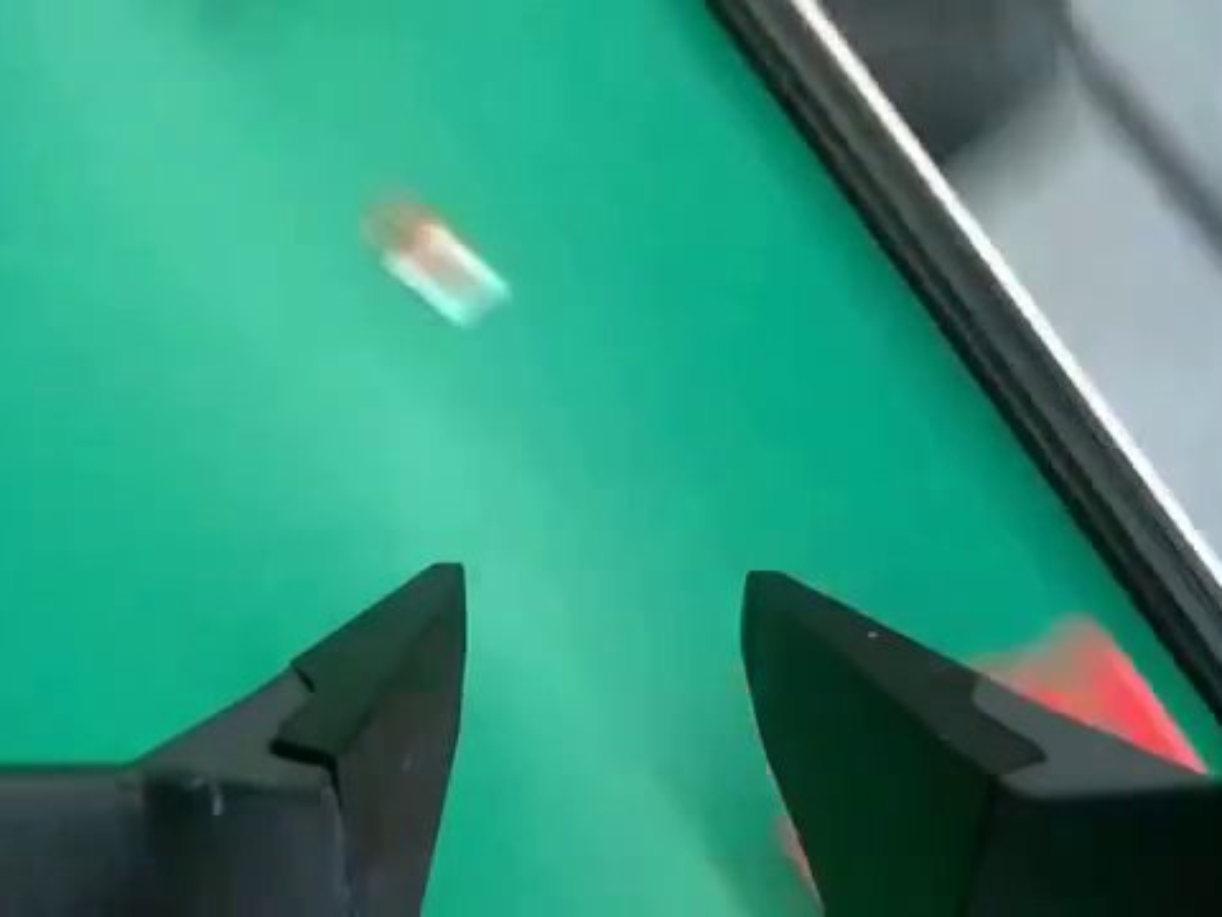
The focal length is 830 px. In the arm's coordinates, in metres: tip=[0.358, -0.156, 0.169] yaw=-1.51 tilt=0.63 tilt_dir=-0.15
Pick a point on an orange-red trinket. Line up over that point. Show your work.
Orange-red trinket: at (434, 263)
Where the gripper would land: (493, 647)
Gap right in the image ≈ -0.022 m
Gap up in the image ≈ 0.126 m
Image right, in the arm's axes = (cos(yaw), sin(yaw)) = (cos(-1.51), sin(-1.51)) = (0.061, -0.998)
Image up, in the arm's axes = (-sin(yaw), cos(yaw)) = (0.998, 0.061)
Move = gap right × image right + gap up × image up = -0.022 × (0.061, -0.998) + 0.126 × (0.998, 0.061) = (0.124, 0.030) m
Target = tip + move = (0.358, -0.156) + (0.124, 0.030) = (0.482, -0.126) m
Length of the move = √(0.124² + 0.030²) = 0.128 m
Lined up before moving (within 0.02 m)? 0.128 ≥ 0.02, so no
